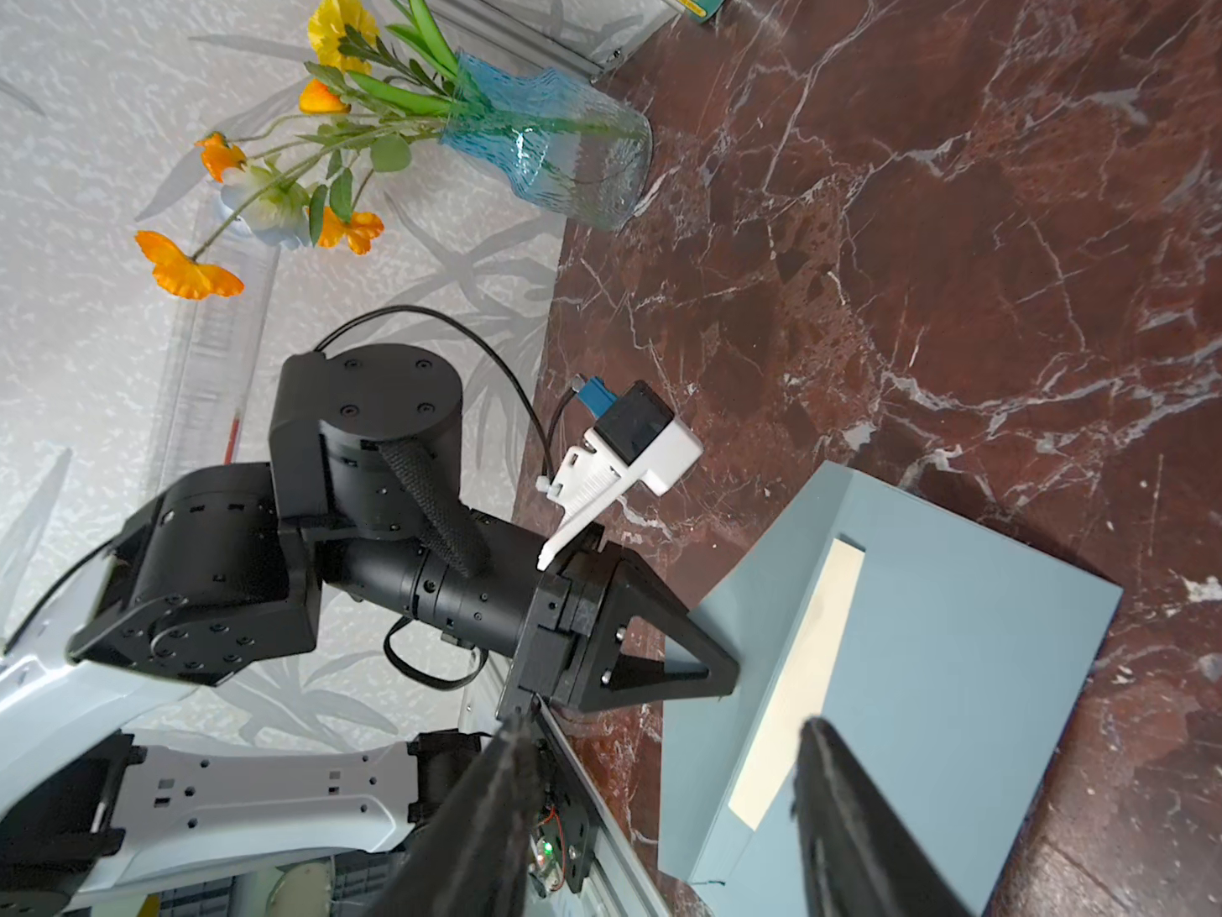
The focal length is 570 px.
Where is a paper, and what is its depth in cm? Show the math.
Position in the image: (810, 662)
Opposite edges: (746, 824), (858, 548)
Span in the image = sqrt((858 - 746)**2 + (824 - 548)**2) = 298 px
Actual span ~ 13.6 cm
Distance from the camera = focal length * actual span / span in the image = 570 * 13.6 / 298 = 26.0 cm
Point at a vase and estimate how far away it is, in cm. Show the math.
Position in the image: (564, 138)
Opposite edges: (455, 99), (644, 180)
Span in the image = sqrt((644 - 455)**2 + (180 - 99)**2) = 206 px
Actual span ~ 19.4 cm
Distance from the camera = focal length * actual span / span in the image = 570 * 19.4 / 206 = 53.7 cm
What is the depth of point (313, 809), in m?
0.421
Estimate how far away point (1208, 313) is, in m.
0.207
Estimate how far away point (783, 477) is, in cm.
37.1
